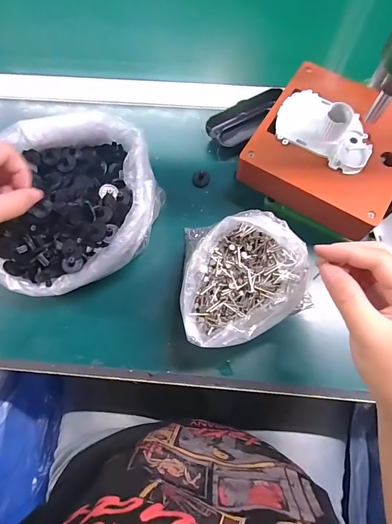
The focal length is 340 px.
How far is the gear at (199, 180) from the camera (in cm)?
41.4
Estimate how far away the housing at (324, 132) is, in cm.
33.6
